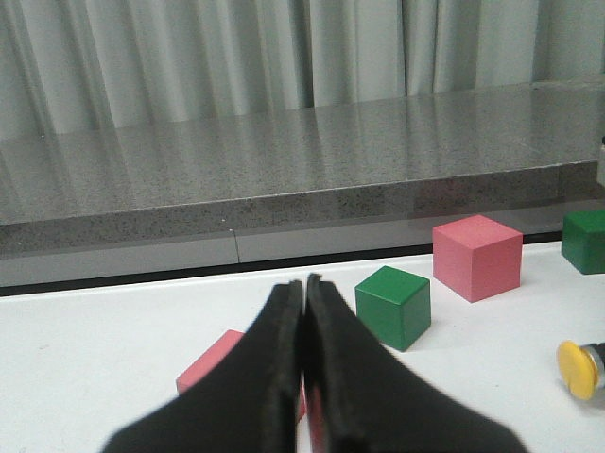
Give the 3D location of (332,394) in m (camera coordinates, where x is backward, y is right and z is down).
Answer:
(-0.070, 0.004, 0.028)

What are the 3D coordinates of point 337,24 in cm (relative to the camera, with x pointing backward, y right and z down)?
(-111.7, 8.3, -43.6)

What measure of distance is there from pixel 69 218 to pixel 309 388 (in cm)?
51.9

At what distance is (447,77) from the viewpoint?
3.699 feet

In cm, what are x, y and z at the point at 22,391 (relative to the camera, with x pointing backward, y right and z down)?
(-41.3, -24.9, 16.4)

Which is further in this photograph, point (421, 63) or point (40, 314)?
point (421, 63)

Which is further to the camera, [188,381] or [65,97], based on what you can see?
[65,97]

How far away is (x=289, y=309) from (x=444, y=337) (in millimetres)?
352

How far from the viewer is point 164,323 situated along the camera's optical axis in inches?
19.22

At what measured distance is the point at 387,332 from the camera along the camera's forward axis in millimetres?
408

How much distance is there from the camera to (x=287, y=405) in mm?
72

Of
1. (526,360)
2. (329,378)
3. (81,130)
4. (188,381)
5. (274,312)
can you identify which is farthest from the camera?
(81,130)

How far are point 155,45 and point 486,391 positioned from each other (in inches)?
41.16

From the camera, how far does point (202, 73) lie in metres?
1.164

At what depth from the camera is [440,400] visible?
0.066m

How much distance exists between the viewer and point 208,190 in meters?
0.579

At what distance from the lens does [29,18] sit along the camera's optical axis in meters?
1.067

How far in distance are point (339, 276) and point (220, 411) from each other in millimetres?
477

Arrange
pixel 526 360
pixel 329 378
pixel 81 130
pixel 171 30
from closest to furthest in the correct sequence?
1. pixel 329 378
2. pixel 526 360
3. pixel 171 30
4. pixel 81 130

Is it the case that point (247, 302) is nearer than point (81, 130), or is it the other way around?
point (247, 302)

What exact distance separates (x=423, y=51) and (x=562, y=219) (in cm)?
70.0

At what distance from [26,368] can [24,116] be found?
933 millimetres

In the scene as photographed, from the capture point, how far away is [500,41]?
1127mm
